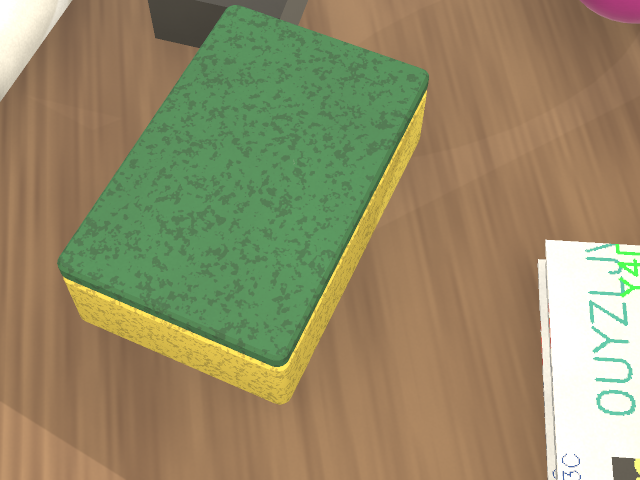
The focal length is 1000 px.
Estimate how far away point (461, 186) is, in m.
0.316
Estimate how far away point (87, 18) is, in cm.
35.1
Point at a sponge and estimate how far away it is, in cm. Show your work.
Position in the image: (248, 201)
Endpoints: (162, 353), (320, 34)
Apparent span = sqrt((320 - 162)^2 + (353 - 34)^2) = 356 px
Real span ≈ 10.6 cm
Distance from the camera = focal length * real span / apparent span = 1000 * 10.6 / 356 = 29.8 cm
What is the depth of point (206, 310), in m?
0.257
